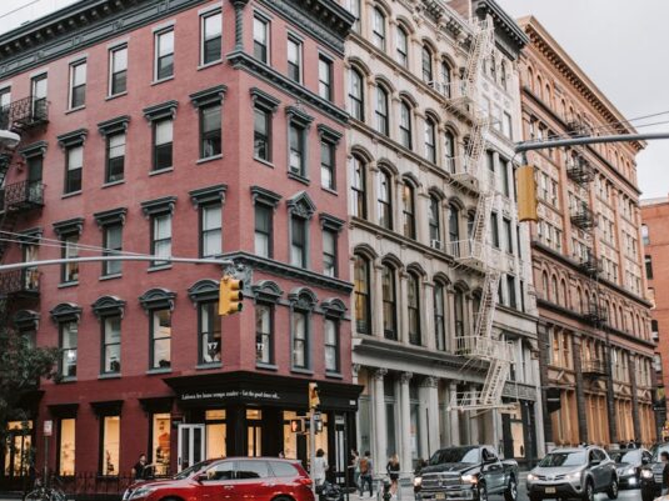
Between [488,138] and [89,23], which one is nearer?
[89,23]

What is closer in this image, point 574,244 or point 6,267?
point 6,267

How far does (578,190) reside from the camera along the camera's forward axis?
6921 cm

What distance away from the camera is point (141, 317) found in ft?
112

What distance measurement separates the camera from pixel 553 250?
61.0 m

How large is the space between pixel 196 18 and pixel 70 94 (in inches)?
277

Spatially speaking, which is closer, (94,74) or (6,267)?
(6,267)

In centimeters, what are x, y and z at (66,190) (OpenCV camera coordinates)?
(-1104, -248, 3775)

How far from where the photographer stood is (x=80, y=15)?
3805 cm

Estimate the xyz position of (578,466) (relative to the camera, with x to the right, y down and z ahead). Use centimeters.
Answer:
(725, 643, 2781)

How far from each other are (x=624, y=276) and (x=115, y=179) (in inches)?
2073

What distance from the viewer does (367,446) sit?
38.8m

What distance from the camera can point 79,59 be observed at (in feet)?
126

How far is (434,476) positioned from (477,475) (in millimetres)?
1259

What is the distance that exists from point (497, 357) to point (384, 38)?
16.9 metres

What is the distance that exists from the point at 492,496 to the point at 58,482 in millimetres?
15477

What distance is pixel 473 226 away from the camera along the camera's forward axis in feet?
164

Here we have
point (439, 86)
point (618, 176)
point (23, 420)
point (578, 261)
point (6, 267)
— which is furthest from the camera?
point (618, 176)

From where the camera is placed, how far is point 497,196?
5266cm

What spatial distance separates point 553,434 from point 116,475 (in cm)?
3207

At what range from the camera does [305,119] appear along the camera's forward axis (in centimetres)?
3698

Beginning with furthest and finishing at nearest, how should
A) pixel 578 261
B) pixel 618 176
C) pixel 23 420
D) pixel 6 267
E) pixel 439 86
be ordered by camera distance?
pixel 618 176
pixel 578 261
pixel 439 86
pixel 23 420
pixel 6 267

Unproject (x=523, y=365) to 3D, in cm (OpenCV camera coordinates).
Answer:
(1102, 672, 5452)
